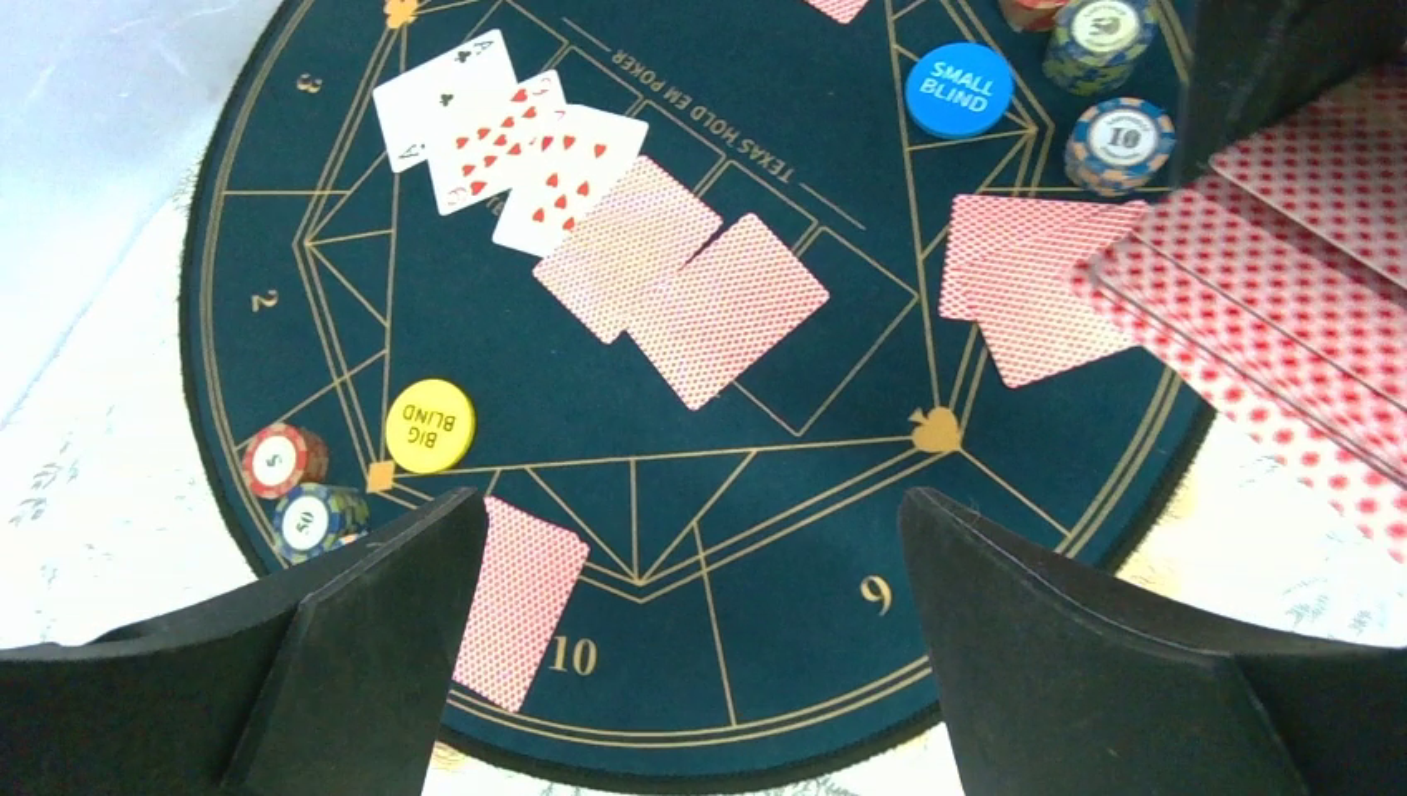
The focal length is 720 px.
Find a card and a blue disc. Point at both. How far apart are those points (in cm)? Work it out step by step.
Card: at (535, 551), depth ≈ 35.5 cm
Blue disc: at (959, 78), depth ≈ 35.0 cm
Difference across the image ≈ 31.5 cm
Depth difference = 35.5 − 35.0 = 0.5 cm
Total distance = √(difference across the image² + depth difference²) = √(31.5² + 0.5²) = 31.5 cm
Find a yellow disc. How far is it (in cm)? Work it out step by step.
Pixel: (432, 410)
Edge pixels: (430, 380), (430, 471)
Span in the image = 471 − 380 = 91 px
Physical span ≈ 4.9 cm
Distance = focal length × physical span ÷ span in the image = 720 × 4.9 ÷ 91 = 38.8 cm
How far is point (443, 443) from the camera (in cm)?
37.4
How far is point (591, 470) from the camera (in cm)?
35.8
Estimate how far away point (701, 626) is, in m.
0.331
